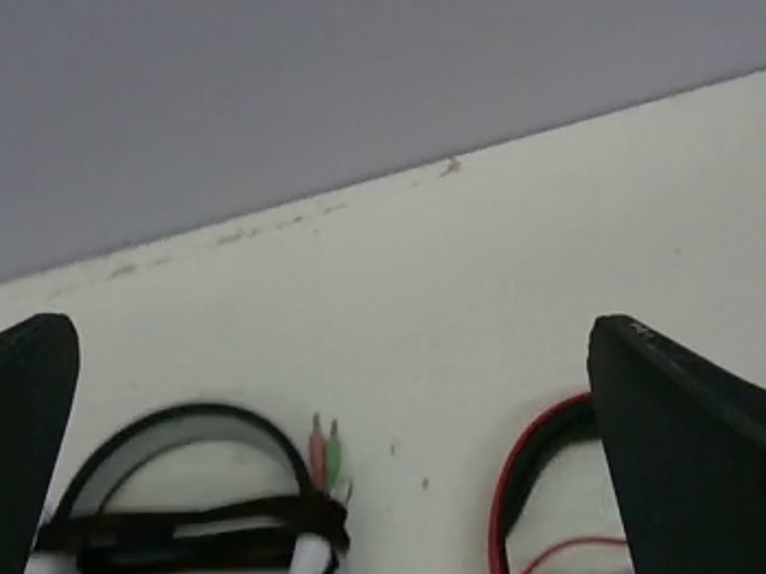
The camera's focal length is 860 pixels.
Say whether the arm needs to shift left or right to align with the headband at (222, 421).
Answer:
Left.
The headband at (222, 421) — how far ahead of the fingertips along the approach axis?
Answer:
5.4 in.
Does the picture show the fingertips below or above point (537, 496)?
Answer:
Above.
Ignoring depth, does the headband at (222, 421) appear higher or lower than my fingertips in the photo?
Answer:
Lower.
